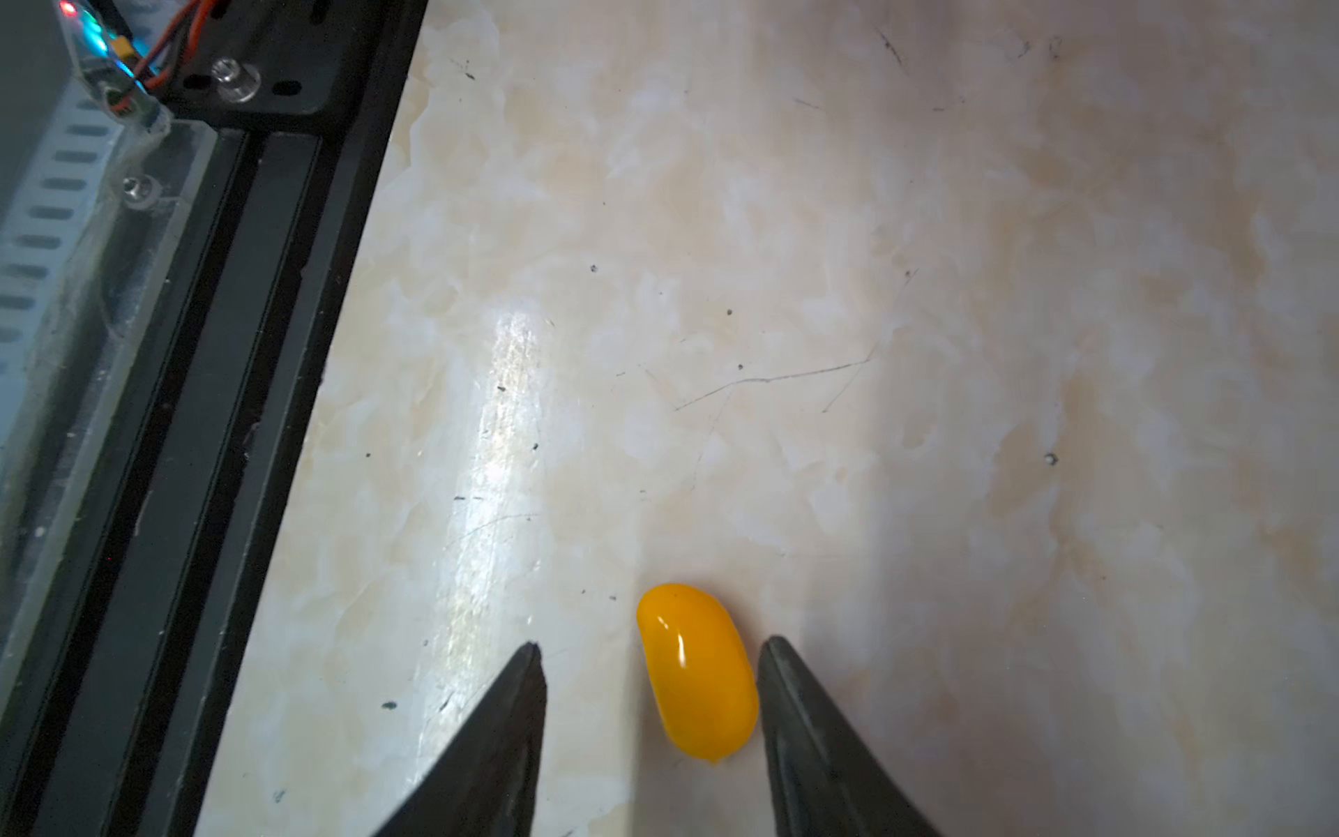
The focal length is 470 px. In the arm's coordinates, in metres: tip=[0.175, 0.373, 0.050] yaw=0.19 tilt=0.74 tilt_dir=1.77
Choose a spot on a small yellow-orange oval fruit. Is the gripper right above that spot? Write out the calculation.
Small yellow-orange oval fruit: at (699, 669)
Spot straight below the gripper: (657, 651)
Gap right in the picture ≈ 0.011 m
Gap up in the picture ≈ -0.003 m
Picture right, in the arm's axes = (cos(yaw), sin(yaw)) = (cos(0.19), sin(0.19)) = (0.982, 0.189)
Picture up, in the arm's axes = (-sin(yaw), cos(yaw)) = (-0.189, 0.982)
Move = gap right × picture right + gap up × picture up = 0.011 × (0.982, 0.189) + (-0.003) × (-0.189, 0.982) = (0.011, -0.001) m
Goal = tip + move = (0.175, 0.373) + (0.011, -0.001) = (0.186, 0.372) m
Length of the move = √(0.011² + (-0.001)²) = 0.011 m
Lined up (within 0.02 m)? 0.011 < 0.02, so yes
